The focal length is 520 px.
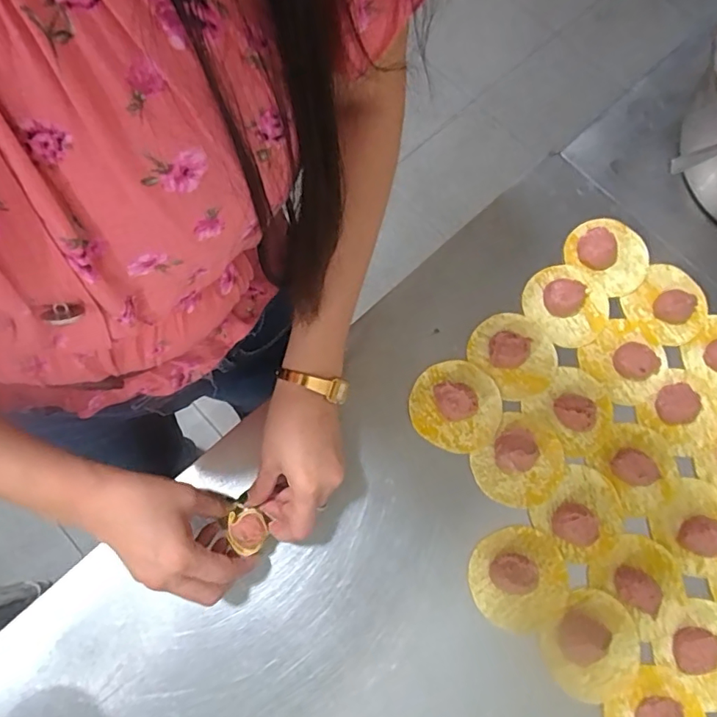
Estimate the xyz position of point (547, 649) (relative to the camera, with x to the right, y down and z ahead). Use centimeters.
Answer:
(15.7, 24.2, 42.9)

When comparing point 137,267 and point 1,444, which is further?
point 1,444

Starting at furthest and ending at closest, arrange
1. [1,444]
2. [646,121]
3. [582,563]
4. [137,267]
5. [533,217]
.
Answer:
[646,121], [533,217], [582,563], [1,444], [137,267]

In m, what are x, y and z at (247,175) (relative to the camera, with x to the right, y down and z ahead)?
(-0.043, -0.071, 0.201)

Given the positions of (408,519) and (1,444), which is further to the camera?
(408,519)

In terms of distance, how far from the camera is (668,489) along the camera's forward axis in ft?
1.535

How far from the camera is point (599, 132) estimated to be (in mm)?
587

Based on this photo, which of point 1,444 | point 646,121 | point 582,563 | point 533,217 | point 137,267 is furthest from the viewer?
point 646,121

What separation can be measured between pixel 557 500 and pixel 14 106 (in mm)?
462

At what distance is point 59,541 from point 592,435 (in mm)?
1215

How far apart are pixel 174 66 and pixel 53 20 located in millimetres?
33

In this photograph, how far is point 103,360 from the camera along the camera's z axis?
0.315 metres

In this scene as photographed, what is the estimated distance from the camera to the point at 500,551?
44.6 cm

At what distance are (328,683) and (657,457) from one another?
348 millimetres

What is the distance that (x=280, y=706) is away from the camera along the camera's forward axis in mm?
409

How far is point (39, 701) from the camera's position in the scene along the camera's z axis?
40.0 cm

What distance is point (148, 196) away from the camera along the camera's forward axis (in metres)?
0.184

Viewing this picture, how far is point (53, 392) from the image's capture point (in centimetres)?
36.5

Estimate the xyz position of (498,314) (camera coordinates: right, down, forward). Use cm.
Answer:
(13.7, -4.3, 50.6)

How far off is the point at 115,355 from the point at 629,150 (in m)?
0.584

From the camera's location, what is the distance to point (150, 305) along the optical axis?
24.9 cm

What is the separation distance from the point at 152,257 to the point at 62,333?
0.268 ft

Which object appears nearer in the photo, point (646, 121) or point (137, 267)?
point (137, 267)
